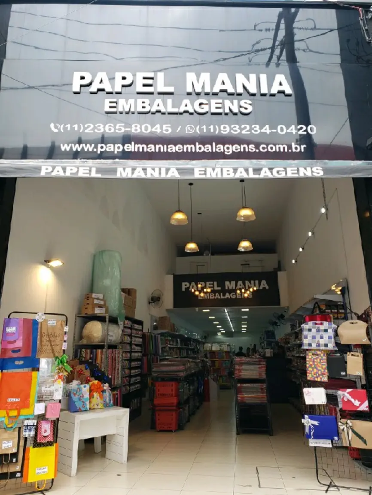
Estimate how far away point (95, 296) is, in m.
6.644
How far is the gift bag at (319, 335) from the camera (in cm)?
396.9
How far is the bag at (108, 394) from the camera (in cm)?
496.8
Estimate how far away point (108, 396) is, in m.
4.929
